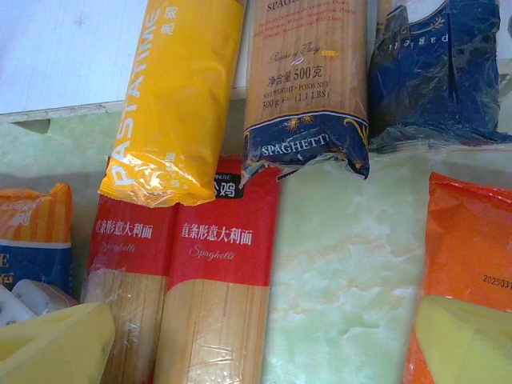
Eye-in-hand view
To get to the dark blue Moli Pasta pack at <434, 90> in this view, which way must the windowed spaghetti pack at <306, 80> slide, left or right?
right
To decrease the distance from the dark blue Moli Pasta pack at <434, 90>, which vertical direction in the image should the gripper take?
up
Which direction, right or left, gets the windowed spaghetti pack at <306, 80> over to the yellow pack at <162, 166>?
left
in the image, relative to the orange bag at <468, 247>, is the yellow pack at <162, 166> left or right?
left
